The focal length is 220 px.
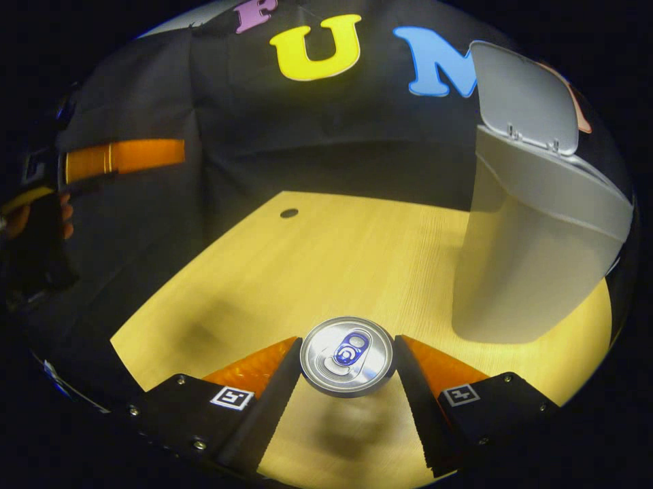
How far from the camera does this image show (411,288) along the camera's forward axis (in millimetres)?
340

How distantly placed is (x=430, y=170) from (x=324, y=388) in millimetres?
595

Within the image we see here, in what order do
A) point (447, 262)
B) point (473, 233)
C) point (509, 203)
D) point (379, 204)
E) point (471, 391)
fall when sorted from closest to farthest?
point (471, 391) < point (509, 203) < point (473, 233) < point (447, 262) < point (379, 204)

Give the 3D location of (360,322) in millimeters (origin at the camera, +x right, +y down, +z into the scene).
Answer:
(21, 56, 128)

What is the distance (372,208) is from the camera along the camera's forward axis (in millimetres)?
554

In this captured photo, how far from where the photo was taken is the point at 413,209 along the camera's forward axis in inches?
20.80

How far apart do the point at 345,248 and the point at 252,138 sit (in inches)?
23.44

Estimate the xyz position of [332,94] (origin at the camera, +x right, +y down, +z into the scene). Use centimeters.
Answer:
(0.2, -48.0, 47.6)

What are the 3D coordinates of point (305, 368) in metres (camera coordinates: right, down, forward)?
(-0.014, 0.081, 0.107)

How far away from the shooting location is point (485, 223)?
0.19m

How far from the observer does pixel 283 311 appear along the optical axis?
33.9 centimetres

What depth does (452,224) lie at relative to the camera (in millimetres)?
460

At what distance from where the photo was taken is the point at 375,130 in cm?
50.6

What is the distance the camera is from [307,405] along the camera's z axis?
0.21 m

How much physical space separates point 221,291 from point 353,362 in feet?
1.19

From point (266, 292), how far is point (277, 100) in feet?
2.13

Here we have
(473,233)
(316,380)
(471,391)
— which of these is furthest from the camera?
(473,233)

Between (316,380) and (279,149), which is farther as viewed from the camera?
(279,149)

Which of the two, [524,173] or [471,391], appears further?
[524,173]

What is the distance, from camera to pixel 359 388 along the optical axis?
93 millimetres

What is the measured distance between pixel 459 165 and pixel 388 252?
34.6 centimetres

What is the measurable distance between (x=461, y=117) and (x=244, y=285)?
0.66m

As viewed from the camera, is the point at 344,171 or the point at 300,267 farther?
the point at 344,171
